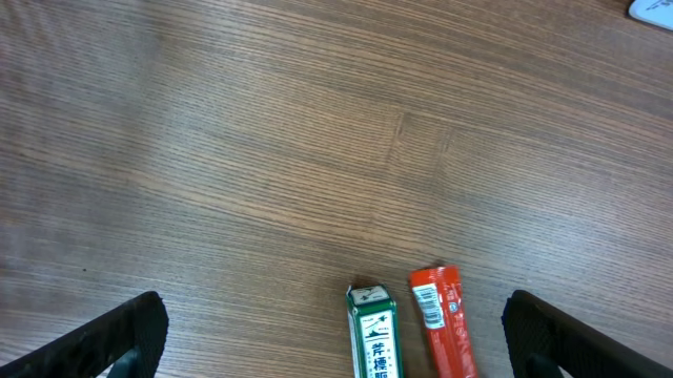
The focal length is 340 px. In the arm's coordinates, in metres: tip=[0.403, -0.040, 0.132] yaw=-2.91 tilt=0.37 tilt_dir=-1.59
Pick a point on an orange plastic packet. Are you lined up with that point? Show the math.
Orange plastic packet: at (435, 282)
Spot straight below the gripper: (315, 218)
Offset right in the picture ≈ 0.087 m
Offset up in the picture ≈ -0.047 m
Picture right, in the arm's axes = (cos(yaw), sin(yaw)) = (cos(-2.91), sin(-2.91)) = (-0.973, -0.230)
Picture up, in the arm's axes = (-sin(yaw), cos(yaw)) = (0.230, -0.973)
Move = offset right × picture right + offset up × picture up = 0.087 × (-0.973, -0.230) + (-0.047) × (0.230, -0.973) = (-0.095, 0.026) m
Target = tip + move = (0.403, -0.040) + (-0.095, 0.026) = (0.308, -0.014) m
Distance to move = √((-0.095)² + 0.026²) = 0.098 m
Lined up (within 0.02 m)? 0.098 ≥ 0.02, so no
